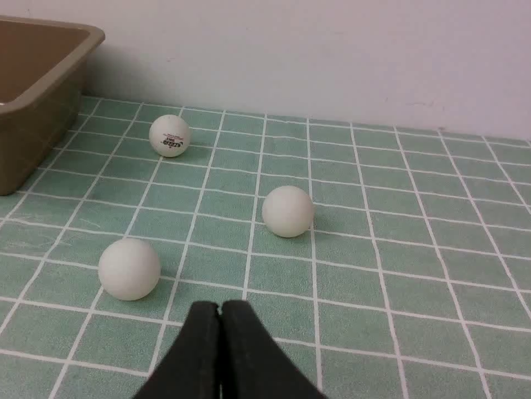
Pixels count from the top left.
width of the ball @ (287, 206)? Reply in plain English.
The breadth of the ball @ (287, 206) is about 39 millimeters.
